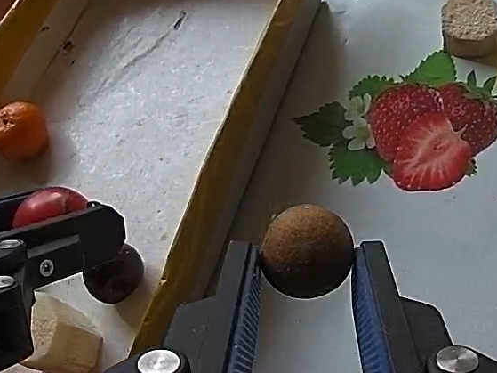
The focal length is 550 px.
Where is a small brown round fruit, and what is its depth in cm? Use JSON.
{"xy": [304, 253], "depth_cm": 11.7}
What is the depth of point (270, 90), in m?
0.25
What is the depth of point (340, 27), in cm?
28.8
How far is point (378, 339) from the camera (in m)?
0.09
